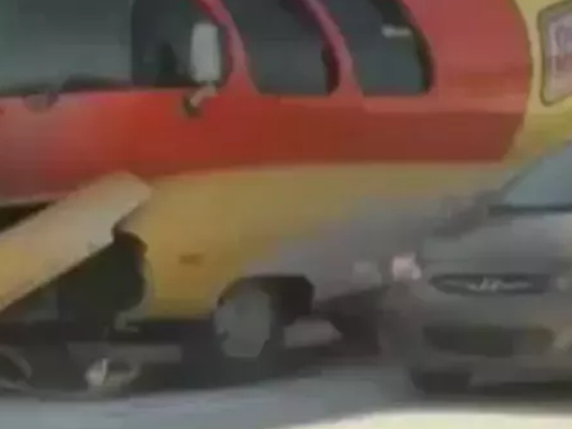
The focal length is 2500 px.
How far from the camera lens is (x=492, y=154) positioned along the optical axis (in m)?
15.8

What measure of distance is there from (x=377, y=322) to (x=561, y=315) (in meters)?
1.91

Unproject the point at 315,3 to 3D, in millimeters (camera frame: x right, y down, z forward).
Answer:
(176, -1250, 14792)

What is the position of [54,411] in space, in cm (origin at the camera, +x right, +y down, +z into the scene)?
(-118, 101, 1277)

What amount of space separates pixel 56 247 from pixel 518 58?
401 cm

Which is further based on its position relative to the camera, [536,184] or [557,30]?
[557,30]

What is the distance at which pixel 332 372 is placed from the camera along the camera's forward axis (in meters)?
14.4

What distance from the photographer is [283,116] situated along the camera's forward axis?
14206 millimetres

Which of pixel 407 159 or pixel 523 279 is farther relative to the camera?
pixel 407 159

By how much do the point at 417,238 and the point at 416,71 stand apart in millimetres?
1165

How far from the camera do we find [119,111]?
13.7 metres

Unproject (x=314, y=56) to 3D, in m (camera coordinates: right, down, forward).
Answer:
(0.17, -0.93, 14.62)

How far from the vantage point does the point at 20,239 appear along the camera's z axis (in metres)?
13.5

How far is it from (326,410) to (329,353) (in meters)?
2.96

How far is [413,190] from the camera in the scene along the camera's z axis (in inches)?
590

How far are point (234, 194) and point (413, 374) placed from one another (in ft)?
5.36

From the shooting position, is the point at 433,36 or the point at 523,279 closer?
the point at 523,279

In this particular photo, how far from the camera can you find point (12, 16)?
14.4 meters

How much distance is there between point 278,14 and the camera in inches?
573

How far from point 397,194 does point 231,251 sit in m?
1.52

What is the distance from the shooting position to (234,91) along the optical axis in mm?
13950
